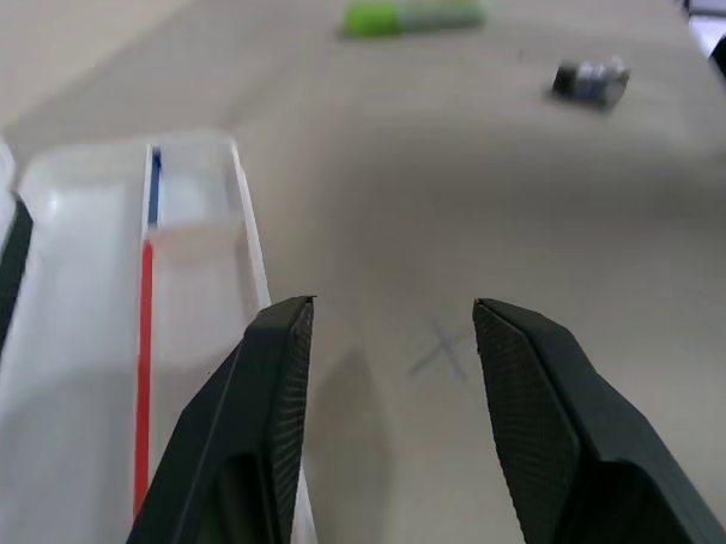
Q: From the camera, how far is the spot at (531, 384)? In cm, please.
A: 7.2 cm.
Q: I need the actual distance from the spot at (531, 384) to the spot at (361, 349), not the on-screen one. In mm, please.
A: 91 mm.
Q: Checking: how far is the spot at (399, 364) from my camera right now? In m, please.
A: 0.155 m.
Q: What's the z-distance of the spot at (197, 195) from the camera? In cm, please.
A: 19.9 cm.
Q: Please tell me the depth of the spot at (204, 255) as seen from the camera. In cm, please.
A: 18.1 cm.
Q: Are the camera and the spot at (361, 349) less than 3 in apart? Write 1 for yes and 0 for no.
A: 0
